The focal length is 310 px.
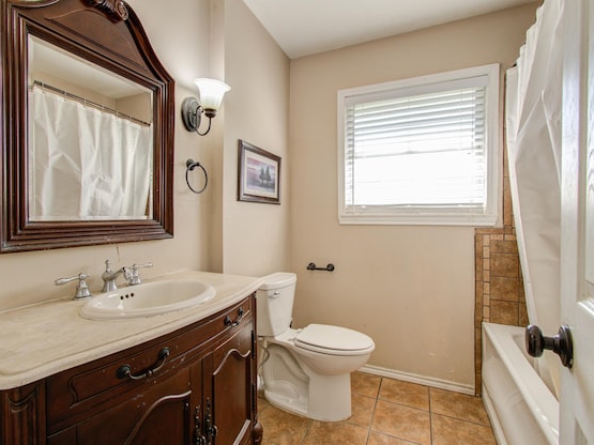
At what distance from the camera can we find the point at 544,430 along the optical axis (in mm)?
1094

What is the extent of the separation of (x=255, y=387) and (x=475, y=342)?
1.51 metres

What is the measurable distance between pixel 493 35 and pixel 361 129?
962 mm

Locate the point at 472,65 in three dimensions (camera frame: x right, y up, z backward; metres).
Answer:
(1.14, 1.02, -2.07)

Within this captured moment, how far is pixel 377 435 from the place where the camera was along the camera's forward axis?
167cm

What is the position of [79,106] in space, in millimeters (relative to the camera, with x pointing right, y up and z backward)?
(-793, 424, -1083)

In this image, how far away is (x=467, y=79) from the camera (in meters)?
2.07

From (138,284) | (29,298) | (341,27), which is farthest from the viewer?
(341,27)

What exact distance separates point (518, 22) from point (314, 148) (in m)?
1.47

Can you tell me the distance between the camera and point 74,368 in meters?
0.64

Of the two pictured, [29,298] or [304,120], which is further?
[304,120]

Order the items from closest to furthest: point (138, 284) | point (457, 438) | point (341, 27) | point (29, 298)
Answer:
point (29, 298)
point (138, 284)
point (457, 438)
point (341, 27)

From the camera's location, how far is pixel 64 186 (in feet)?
3.41

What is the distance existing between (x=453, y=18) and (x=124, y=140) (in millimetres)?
2160

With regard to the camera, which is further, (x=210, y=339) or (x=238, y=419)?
(x=238, y=419)

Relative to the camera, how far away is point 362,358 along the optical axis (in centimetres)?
171

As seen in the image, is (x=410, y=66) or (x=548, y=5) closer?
(x=548, y=5)

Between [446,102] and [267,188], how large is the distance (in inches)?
53.0

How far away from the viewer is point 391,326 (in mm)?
2253

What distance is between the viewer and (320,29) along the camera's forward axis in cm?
215

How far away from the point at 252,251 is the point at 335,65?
1578 mm

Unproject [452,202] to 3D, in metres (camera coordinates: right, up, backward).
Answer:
(1.03, 0.13, -2.11)

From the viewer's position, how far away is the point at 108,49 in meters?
1.18
